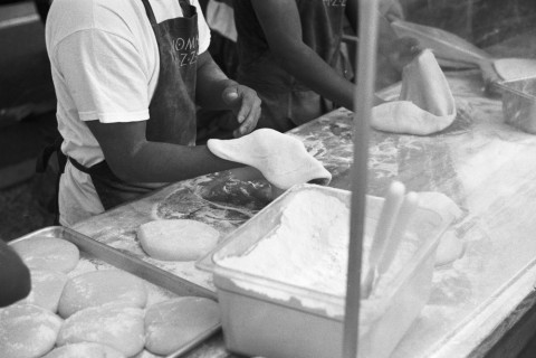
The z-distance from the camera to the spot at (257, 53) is 8.4 feet.
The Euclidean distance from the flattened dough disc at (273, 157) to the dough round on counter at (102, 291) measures 1.3 feet.
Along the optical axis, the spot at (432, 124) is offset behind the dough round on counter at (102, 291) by 1.6 feet.
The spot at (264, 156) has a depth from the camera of 6.1 feet.
